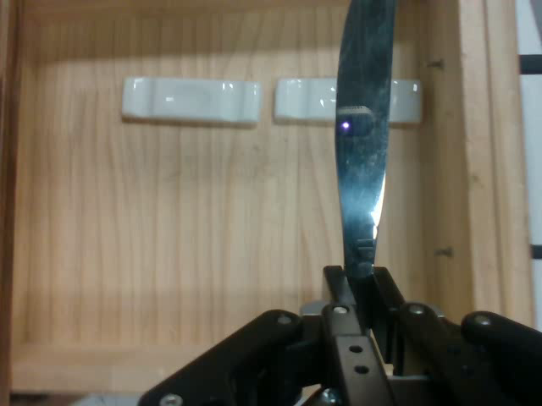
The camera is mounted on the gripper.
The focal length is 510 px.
Looking through the camera, the spot at pixel (95, 324) is about 403 mm away.
distance from the spot at pixel (31, 311) to the drawer floor at (186, 237) is roughly 136 mm
The spot at pixel (323, 242) has a depth from the camera of 390 mm.
The distance between the camera and the spot at pixel (81, 315) comes out to 405 mm.
The picture puts the drawer floor at (186, 237) at a depth of 403 mm.
In camera coordinates, the spot at pixel (222, 41) has a depth of 415 mm.
Between the spot at pixel (353, 370) and the spot at pixel (461, 72), the one lying at greater depth is the spot at pixel (461, 72).
